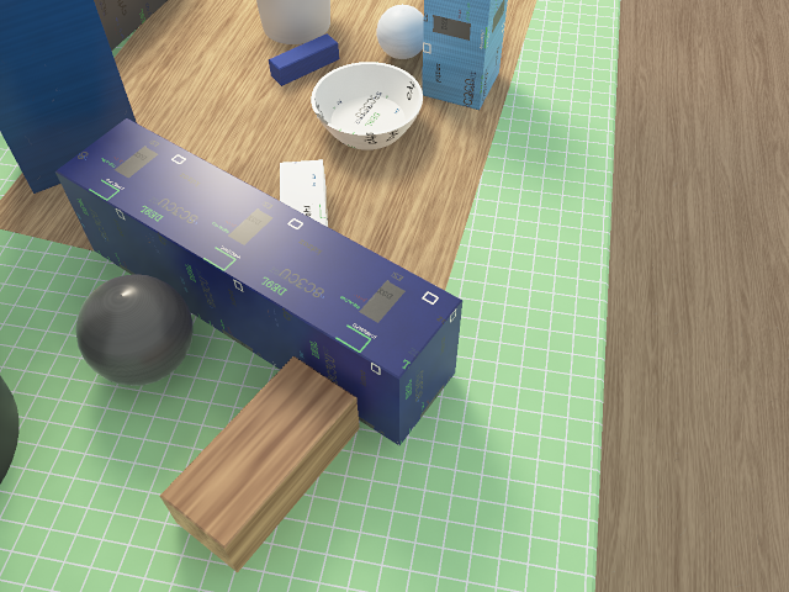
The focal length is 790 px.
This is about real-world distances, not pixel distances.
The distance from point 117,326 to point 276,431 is 9.8 cm.
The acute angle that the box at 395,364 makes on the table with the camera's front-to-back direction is 54°.
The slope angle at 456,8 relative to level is 90°.
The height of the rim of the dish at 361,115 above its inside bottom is 2.1 cm.
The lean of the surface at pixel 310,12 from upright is 3°.
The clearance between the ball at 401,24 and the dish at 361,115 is 2.7 cm.
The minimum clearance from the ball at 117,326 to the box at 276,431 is 5.3 cm.
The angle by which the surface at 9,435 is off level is 87°.
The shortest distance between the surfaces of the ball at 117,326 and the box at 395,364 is 0.7 cm.
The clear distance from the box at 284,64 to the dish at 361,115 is 3.7 cm.
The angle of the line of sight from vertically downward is 36°.
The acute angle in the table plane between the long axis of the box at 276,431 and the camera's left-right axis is 53°.
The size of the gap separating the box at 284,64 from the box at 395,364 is 13.8 cm.
